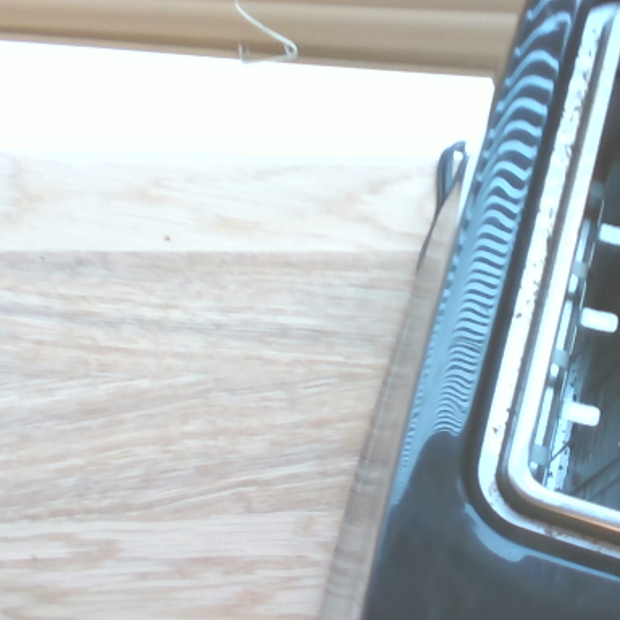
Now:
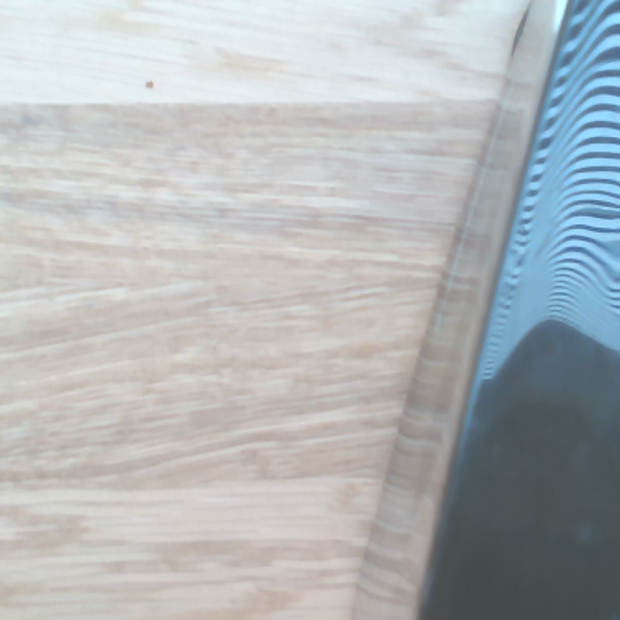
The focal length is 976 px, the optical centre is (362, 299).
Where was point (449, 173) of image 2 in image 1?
[379, 301]
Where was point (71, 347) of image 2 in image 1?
[110, 421]
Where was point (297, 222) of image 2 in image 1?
[272, 333]
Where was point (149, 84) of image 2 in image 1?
[167, 238]
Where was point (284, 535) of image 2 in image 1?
[263, 553]
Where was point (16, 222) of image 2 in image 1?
[70, 332]
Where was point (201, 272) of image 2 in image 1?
[203, 367]
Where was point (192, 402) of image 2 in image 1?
[197, 459]
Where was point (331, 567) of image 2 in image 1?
[297, 575]
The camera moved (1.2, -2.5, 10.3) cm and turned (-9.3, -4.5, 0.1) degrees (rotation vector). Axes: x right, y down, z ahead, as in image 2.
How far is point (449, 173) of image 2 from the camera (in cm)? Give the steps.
Match in image 1: (379, 301)
Lens distortion: small
Without the rotation = (379, 301) rotated by (9.3, 4.5, -0.1) degrees = (457, 141)
Disparity in y = 141 - 173 = -32 px
Pixels from centre = 141 - 299 = -158 px
Depth = (focal length * move down - pixels from centre * move ahead) / disparity = (976 * (-2.5) - (-158) * 10.3) / (-32) = (-2440 - (-1627.4)) / (-32) = -812.6 / (-32) = 25.4 cm
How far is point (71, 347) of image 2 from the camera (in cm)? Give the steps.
Match in image 1: (110, 421)
Lens distortion: small
Without the rotation = (110, 421) rotated by (9.3, 4.5, -0.1) degrees = (192, 262)
Disparity in x = 192 - 71 = 121 px
Pixels from centre = 192 - 362 = -170 px
Depth = (focal length * move right - pixels from centre * move ahead) / disparity = (976 * 1.2 - (-170) * 10.3) / 121 = (1171.2 - (-1751)) / 121 = 2922.2 / 121 = 24.2 cm
